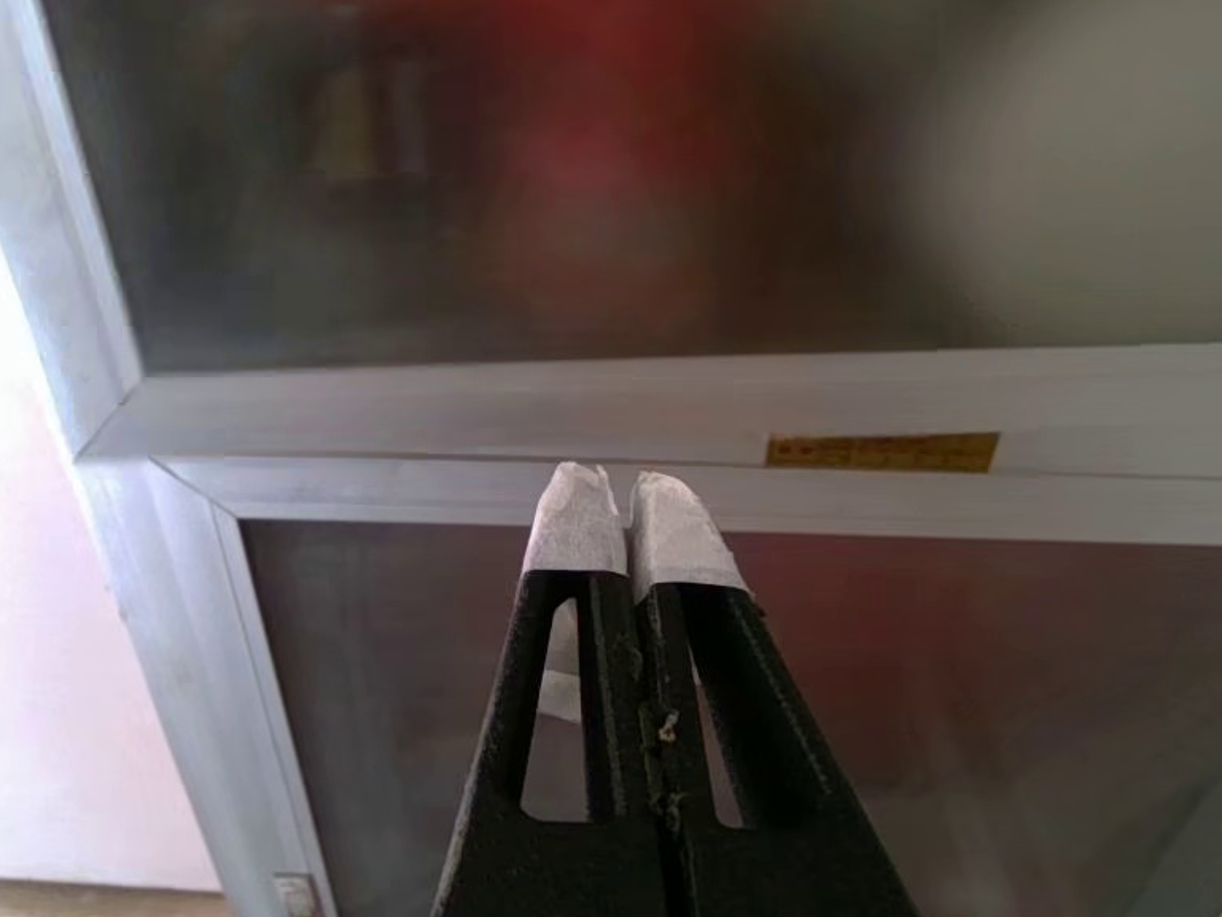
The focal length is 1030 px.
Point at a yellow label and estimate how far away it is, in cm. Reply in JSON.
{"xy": [844, 452], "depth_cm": 39.2}
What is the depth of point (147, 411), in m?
0.413
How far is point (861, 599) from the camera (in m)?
0.442
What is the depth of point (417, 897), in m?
0.628
